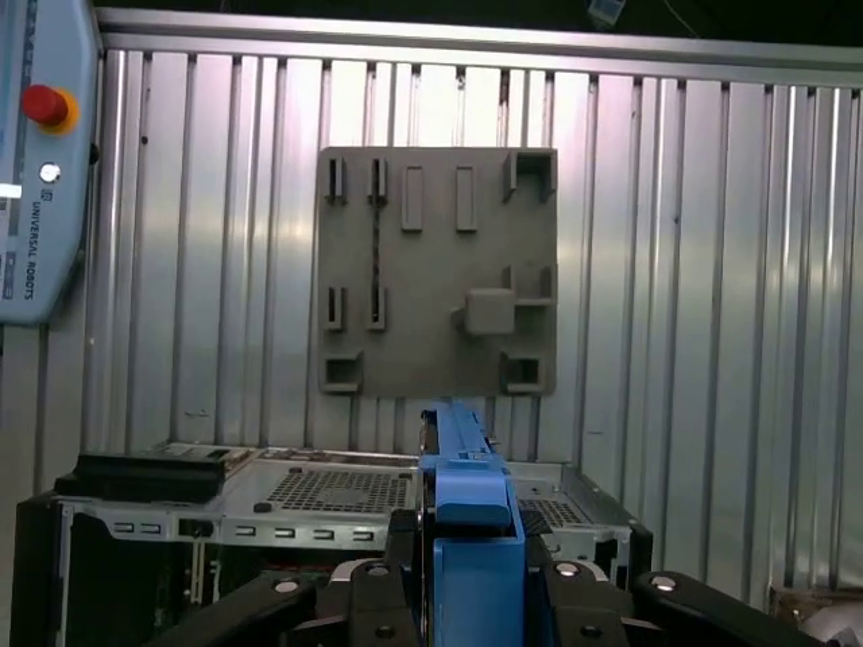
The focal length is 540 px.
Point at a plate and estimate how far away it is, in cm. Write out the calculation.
Position in the image: (440, 270)
Edge pixels: (317, 272), (557, 272)
Span in pixels = 557 - 317 = 240 px
Actual span ~ 20.5 cm
Distance = focal length * actual span / span in pixels = 540 * 20.5 / 240 = 46.1 cm
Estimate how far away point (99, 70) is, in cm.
46.8
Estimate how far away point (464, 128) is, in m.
0.478
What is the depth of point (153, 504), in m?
0.312
